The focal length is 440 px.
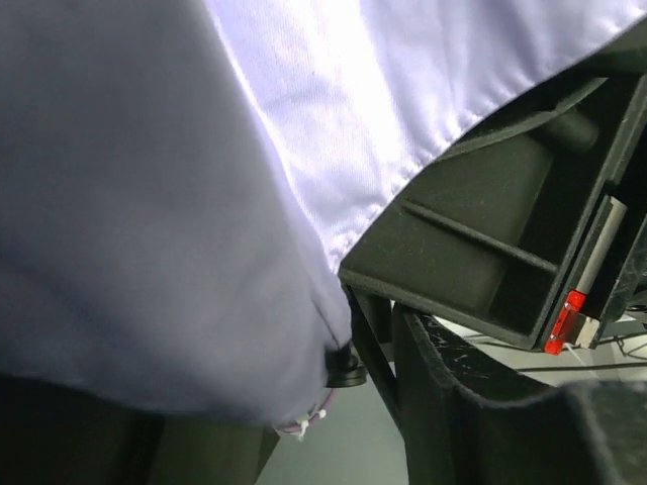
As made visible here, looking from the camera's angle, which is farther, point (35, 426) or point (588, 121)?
point (588, 121)

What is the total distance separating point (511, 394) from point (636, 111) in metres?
0.095

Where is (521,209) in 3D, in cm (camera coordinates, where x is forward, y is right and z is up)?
(12.3, 5.7, 1.0)

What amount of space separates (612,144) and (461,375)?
0.082 metres

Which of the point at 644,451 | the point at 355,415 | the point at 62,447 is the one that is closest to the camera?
the point at 644,451

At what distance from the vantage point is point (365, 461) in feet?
1.728

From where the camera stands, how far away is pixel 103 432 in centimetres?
5.3

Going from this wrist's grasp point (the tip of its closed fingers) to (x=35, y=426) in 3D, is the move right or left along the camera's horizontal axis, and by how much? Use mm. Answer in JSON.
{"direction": "left", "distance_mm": 34}

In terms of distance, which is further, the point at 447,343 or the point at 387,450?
the point at 387,450

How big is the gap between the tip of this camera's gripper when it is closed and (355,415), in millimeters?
435

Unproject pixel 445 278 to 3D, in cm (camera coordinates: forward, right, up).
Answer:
(12.0, 3.4, -1.0)

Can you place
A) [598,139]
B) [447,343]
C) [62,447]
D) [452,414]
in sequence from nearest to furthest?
[62,447]
[452,414]
[447,343]
[598,139]

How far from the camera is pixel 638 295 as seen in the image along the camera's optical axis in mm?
150

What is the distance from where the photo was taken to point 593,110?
0.116 meters

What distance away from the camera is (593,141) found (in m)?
0.115

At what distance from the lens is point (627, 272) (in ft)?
0.380

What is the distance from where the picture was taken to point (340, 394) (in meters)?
0.521

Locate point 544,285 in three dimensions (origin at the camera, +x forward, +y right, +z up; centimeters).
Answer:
(11.6, 6.1, -1.2)

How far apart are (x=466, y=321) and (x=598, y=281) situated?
40 mm

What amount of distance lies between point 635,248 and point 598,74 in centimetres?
4.8

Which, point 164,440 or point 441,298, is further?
point 441,298

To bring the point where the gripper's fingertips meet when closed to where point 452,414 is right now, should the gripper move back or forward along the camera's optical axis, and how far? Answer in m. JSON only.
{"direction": "back", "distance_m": 0.079}

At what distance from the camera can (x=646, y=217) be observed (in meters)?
0.114

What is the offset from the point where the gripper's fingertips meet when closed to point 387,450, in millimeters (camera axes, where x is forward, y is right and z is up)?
(424, 82, -259)

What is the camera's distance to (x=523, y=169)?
0.395 feet

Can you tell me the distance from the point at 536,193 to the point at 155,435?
0.370ft

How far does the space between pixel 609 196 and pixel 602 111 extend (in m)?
0.024
